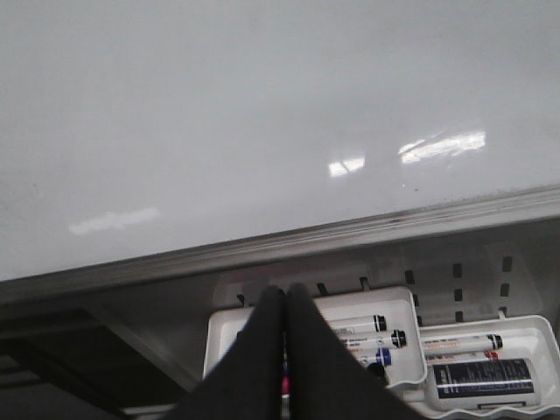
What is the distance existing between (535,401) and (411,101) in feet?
0.955

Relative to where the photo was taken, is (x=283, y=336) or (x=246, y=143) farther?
(x=246, y=143)

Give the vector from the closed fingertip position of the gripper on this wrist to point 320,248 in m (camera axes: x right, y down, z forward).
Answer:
(0.024, -0.001, 0.161)

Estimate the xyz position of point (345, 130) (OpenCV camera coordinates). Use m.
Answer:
(0.039, -0.044, 0.270)

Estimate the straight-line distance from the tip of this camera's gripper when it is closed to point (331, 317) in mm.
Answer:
303

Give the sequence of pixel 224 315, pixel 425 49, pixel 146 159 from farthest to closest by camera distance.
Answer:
pixel 224 315, pixel 146 159, pixel 425 49

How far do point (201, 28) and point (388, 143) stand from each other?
14.1cm

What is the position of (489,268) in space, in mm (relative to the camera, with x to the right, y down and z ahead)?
(175, 57, 367)

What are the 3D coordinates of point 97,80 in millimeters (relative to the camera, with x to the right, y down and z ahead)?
(-129, -84, 300)

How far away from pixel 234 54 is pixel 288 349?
23.0 centimetres

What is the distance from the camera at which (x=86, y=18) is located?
296 millimetres

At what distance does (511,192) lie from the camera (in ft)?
0.832

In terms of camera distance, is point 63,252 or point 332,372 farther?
point 63,252

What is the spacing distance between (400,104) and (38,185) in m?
0.264

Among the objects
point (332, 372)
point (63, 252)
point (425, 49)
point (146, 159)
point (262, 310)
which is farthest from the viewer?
point (63, 252)

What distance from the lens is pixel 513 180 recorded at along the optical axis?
253 millimetres

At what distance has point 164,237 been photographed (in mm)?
305

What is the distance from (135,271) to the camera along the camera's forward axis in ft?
1.014

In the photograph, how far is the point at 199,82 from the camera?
0.285 m

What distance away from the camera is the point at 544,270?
1.196 ft

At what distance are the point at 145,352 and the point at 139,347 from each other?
0.47 inches

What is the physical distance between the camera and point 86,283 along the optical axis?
31.9 centimetres

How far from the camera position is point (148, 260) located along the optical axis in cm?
30.8

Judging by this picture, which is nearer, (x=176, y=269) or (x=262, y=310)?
(x=262, y=310)

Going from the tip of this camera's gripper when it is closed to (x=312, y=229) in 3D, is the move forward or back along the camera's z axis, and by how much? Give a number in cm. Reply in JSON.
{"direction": "forward", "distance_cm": 16.4}

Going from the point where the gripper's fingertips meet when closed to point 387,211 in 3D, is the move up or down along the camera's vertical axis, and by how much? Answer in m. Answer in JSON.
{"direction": "up", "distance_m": 0.025}

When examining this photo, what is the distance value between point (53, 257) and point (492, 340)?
402 millimetres
